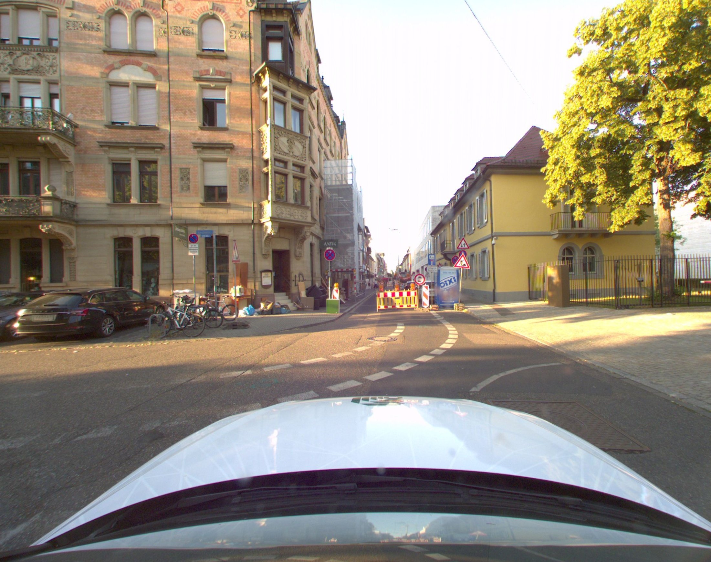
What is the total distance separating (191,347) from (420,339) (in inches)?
229

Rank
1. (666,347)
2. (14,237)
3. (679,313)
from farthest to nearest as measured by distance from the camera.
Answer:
1. (14,237)
2. (679,313)
3. (666,347)

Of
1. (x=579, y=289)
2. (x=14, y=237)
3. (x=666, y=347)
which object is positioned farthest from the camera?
(x=579, y=289)

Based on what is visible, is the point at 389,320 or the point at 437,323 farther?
the point at 389,320

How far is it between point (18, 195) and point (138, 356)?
588 inches

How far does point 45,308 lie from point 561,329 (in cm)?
1441

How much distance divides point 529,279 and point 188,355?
1809 centimetres

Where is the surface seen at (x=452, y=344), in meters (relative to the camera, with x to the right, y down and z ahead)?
(2.35, 1.52, 7.45)

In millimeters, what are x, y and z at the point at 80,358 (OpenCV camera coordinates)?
(-6111, 1699, 7372)

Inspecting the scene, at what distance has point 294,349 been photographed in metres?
7.28

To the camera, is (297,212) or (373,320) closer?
(373,320)

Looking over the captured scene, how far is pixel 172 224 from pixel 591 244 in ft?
77.5

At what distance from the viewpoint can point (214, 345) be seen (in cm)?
824

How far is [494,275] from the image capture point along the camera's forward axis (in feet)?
60.4

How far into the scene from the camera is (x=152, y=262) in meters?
20.8

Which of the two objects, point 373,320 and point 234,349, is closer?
point 234,349

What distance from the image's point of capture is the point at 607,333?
7922 mm

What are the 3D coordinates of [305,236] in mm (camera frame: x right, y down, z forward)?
(-2629, -2339, 16918)

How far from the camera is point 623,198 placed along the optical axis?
14.1m

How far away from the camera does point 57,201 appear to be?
47.9ft

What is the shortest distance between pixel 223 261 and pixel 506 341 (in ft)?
57.9

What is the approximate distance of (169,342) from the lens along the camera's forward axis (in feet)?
29.7

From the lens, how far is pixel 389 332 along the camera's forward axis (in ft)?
30.8
